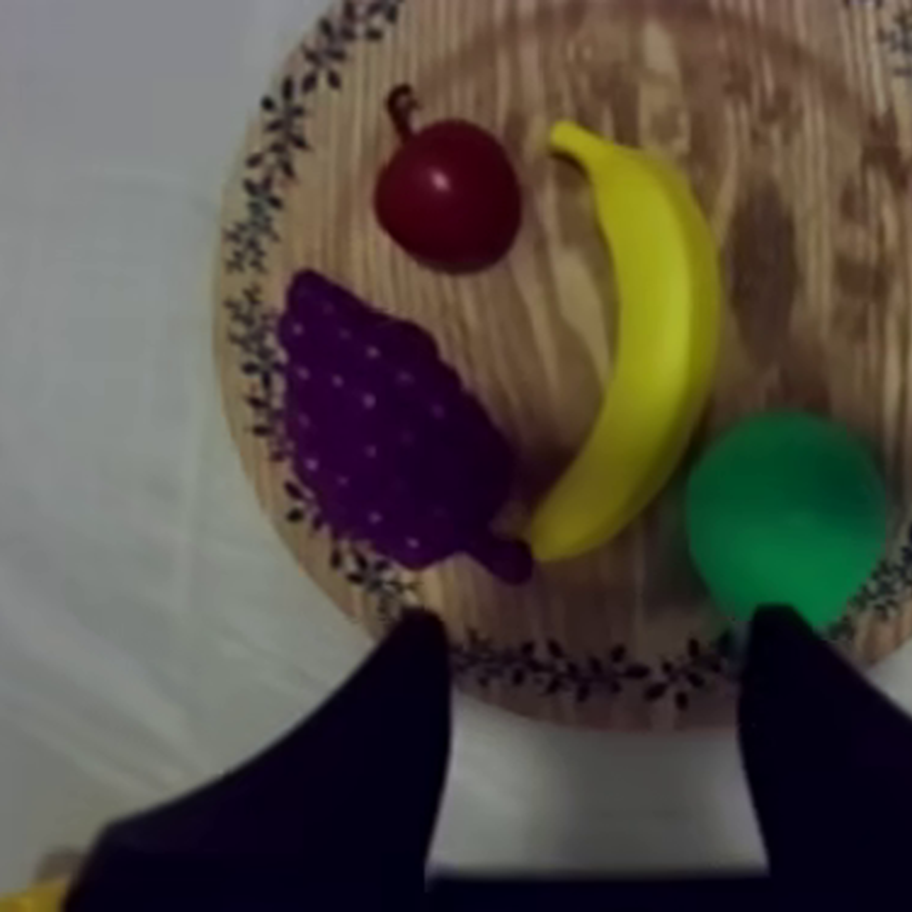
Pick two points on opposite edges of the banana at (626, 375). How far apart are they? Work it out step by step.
True size ≈ 13.1 cm
Edges: (617, 532), (641, 152)
Size in the image = √((641 - 617)² + (532 - 152)²) = 381 px
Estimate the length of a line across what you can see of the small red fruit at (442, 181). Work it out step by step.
True size ≈ 4.8 cm
Edges: (405, 248), (475, 126)
Size in the image = √((475 - 405)² + (248 - 126)²) = 141 px
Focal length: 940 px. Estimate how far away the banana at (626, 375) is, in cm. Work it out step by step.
Depth = focal length · true size / size in the image = 940 · 13.1 / 381 = 32.3 cm
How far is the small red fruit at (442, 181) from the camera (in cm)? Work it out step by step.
Depth = focal length · true size / size in the image = 940 · 4.8 / 141 = 32.0 cm
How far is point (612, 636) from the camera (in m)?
0.354
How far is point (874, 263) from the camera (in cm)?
32.0
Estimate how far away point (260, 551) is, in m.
0.388
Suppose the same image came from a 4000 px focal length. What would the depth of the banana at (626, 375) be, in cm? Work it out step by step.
Depth = focal length · true size / size in the image = 4000 · 13.1 / 381 = 137.5 cm
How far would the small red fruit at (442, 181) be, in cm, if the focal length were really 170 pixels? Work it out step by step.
Depth = focal length · true size / size in the image = 170 · 4.8 / 141 = 5.8 cm
